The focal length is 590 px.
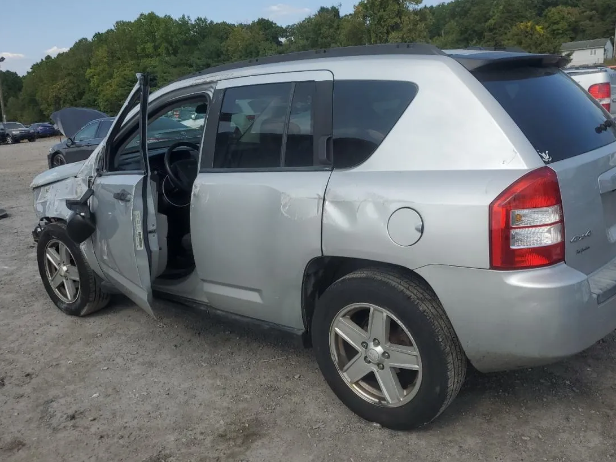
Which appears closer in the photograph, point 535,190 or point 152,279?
point 535,190

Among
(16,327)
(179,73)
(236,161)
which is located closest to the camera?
(236,161)

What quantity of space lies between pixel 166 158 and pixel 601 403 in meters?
3.24

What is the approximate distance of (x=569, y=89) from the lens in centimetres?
317

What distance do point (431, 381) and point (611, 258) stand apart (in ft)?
3.52

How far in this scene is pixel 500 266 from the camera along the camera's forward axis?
96.3 inches

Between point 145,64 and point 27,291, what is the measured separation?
75180 millimetres

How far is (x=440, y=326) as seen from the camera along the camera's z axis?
2659mm

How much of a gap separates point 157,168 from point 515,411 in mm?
3041

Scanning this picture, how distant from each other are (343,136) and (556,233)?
115cm

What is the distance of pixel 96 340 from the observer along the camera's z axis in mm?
4470

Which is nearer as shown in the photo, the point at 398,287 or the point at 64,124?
the point at 398,287

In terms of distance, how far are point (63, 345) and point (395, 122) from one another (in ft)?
10.1

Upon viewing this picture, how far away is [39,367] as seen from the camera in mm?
4107

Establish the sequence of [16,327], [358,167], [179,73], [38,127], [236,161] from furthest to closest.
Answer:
1. [179,73]
2. [38,127]
3. [16,327]
4. [236,161]
5. [358,167]

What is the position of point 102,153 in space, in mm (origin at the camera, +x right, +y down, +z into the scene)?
(-1499, -563, 4341)

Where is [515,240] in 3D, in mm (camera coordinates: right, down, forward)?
(868, 39, 2432)

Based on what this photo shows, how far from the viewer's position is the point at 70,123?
17.9 feet

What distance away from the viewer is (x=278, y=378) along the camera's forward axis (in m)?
3.65

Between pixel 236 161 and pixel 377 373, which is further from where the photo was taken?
pixel 236 161

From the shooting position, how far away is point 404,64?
287 cm

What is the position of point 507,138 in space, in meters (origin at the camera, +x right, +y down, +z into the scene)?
(0.87, -0.40, 2.52)

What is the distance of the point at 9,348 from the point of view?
448cm
